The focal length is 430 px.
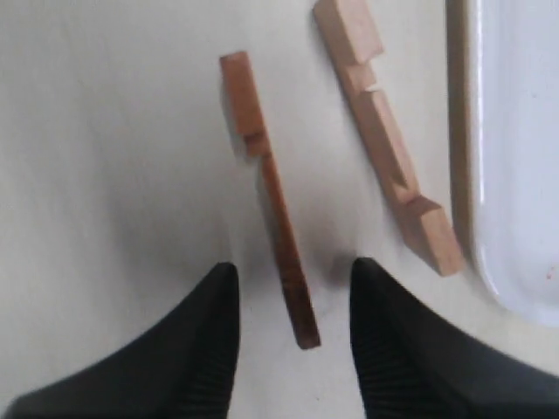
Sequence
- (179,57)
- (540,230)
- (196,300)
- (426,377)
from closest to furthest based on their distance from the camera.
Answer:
(426,377) → (196,300) → (179,57) → (540,230)

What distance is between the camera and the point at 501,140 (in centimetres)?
12.5

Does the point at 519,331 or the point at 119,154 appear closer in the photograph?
the point at 119,154

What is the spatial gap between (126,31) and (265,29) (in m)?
0.04

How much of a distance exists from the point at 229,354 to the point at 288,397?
0.160ft

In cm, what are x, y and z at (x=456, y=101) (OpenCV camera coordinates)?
(5.0, -2.5, 12.2)

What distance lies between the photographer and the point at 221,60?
0.11m

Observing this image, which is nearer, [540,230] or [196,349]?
[196,349]

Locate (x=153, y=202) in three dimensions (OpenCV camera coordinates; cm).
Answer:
(-3.5, 0.3, 12.1)

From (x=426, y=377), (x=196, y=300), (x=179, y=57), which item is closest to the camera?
(x=426, y=377)

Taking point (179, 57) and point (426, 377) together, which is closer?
point (426, 377)

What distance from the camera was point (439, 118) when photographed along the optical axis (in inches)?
4.90

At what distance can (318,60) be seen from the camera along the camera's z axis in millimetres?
117

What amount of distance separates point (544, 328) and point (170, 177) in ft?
0.43

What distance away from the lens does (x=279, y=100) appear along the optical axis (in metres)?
0.12

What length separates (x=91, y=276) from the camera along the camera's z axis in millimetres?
124

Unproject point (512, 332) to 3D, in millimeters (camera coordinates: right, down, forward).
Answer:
(77, 46, 143)

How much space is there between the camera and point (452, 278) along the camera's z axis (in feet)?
0.45

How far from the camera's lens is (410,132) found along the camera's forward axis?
0.12 meters

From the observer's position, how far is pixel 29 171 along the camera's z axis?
0.380 ft

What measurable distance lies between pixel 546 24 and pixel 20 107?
14.3cm

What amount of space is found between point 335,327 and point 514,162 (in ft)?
0.24

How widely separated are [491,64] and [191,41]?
0.266 ft
